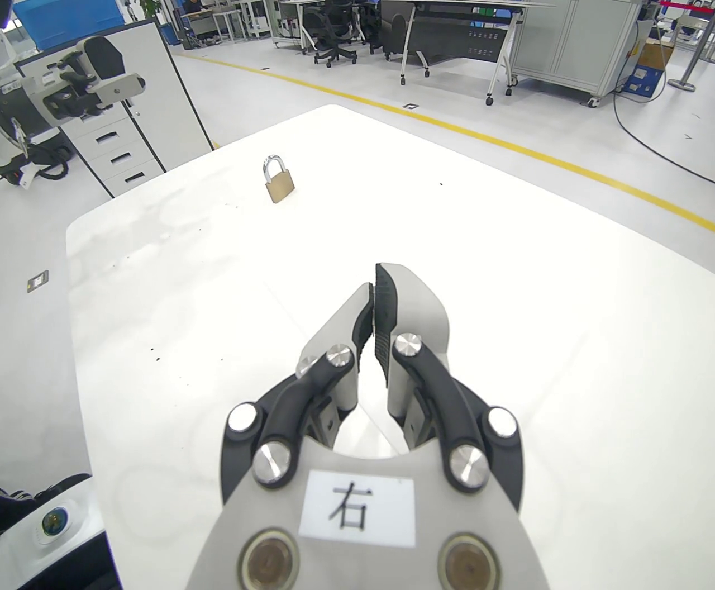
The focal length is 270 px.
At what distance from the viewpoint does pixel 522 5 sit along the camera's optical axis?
1770 millimetres

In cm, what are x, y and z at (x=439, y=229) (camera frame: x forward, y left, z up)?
(33.1, -9.7, 7.2)

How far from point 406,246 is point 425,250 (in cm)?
2.3

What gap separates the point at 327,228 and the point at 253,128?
102.88 inches

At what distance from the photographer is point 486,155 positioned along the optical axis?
1.724 meters

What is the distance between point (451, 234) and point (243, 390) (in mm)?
281

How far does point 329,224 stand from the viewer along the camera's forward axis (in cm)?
36.1

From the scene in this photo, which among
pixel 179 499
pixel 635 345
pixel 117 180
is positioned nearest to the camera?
pixel 179 499

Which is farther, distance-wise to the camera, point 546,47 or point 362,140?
point 546,47

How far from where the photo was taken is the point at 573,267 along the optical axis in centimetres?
27.5

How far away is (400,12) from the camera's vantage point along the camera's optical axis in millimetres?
2730

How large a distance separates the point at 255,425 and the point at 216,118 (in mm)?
3496

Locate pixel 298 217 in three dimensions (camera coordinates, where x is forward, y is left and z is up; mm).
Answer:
(380, 91, 101)

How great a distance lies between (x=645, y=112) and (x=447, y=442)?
328.4cm

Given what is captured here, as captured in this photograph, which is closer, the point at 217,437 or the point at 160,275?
the point at 217,437

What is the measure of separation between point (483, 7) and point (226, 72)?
346.3 cm

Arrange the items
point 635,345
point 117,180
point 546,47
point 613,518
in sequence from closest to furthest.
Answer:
1. point 613,518
2. point 635,345
3. point 117,180
4. point 546,47

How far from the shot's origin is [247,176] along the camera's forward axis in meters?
0.469

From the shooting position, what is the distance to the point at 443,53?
8.009 feet

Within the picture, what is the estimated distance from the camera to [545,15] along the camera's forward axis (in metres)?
1.928

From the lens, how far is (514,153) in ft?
5.552

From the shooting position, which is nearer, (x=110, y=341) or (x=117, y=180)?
(x=110, y=341)

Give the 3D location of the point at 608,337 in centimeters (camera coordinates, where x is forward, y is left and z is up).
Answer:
(22.7, -21.6, -4.3)
